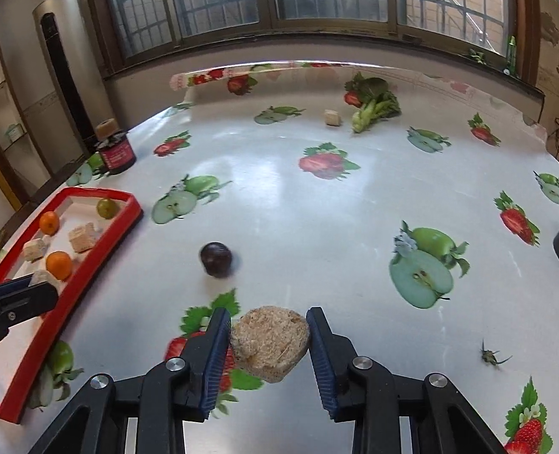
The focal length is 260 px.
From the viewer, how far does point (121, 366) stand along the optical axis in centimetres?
15.3

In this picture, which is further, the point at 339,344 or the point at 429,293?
the point at 429,293

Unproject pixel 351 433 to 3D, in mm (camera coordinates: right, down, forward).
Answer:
(46, 123, 117)

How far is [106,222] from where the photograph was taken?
27.7 cm

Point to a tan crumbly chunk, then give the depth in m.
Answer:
(270,342), 0.099 m

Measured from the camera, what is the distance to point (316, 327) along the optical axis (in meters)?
0.10

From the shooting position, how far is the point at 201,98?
556 millimetres

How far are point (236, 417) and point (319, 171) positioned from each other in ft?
0.86

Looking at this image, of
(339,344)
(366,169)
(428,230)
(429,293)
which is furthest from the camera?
(366,169)

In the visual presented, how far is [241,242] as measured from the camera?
9.20 inches

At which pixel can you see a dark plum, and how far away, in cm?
(216, 259), 19.8 cm

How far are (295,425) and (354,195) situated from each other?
0.22 metres

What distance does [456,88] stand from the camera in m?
0.38

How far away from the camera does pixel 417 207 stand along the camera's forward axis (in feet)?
0.81

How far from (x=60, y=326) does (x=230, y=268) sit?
7.10 inches

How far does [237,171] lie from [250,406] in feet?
0.86

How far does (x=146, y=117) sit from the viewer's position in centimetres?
167.9

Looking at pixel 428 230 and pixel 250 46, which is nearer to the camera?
pixel 428 230

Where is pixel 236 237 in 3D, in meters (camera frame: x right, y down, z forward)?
(-0.040, 0.010, 0.238)
